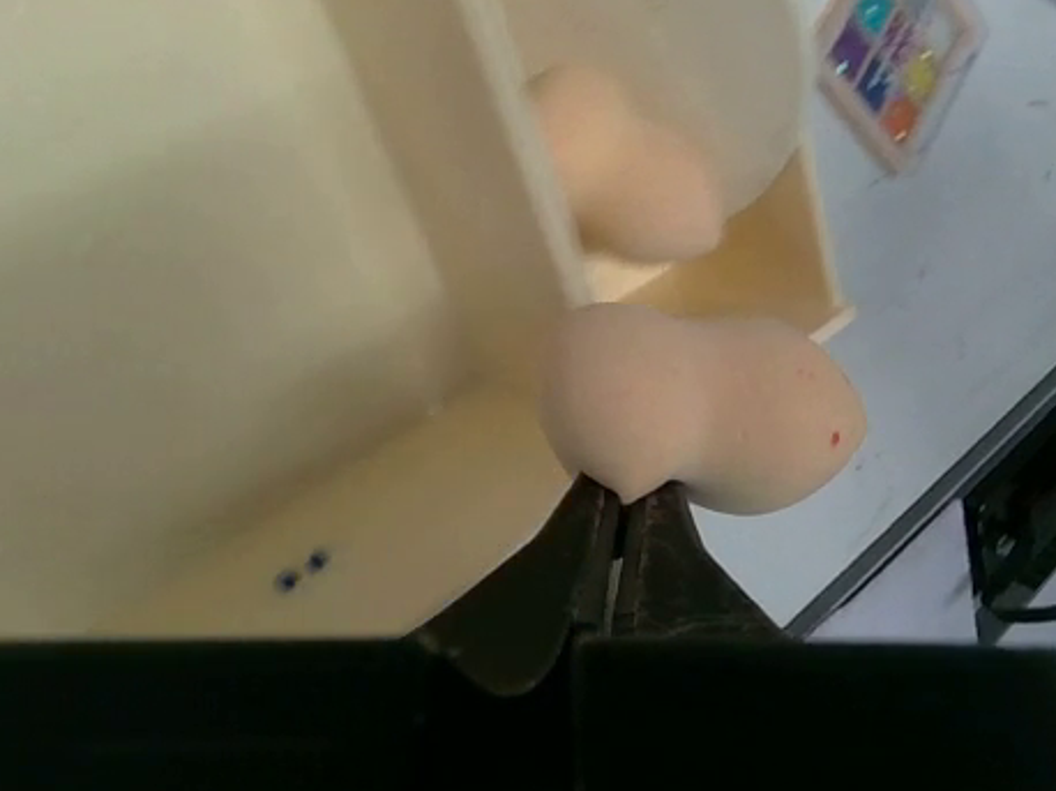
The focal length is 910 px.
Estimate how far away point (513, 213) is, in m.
0.194
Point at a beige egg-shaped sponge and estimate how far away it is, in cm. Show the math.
Pixel: (732, 407)
Edge pixels: (543, 396), (862, 426)
Size in the image = sqrt((862 - 543)**2 + (426 - 396)**2) = 320 px
True size ~ 5.1 cm
Depth = focal length * true size / size in the image = 910 * 5.1 / 320 = 14.5 cm
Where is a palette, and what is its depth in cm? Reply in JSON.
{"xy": [900, 31], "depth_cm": 33.3}
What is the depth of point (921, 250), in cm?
38.1
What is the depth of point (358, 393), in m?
0.240
